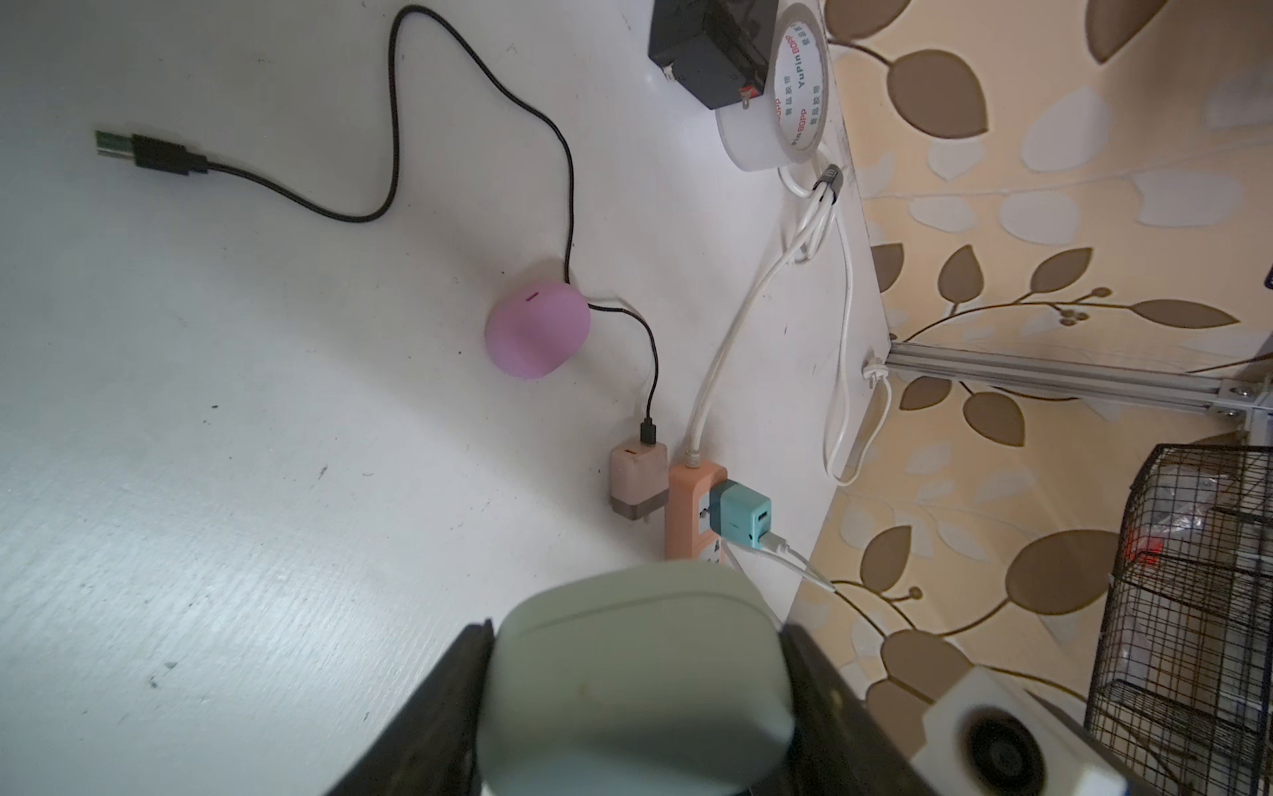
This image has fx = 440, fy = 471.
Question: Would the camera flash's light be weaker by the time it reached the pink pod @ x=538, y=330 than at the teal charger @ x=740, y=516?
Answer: no

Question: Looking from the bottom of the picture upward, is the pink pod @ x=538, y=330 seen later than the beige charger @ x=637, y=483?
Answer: yes

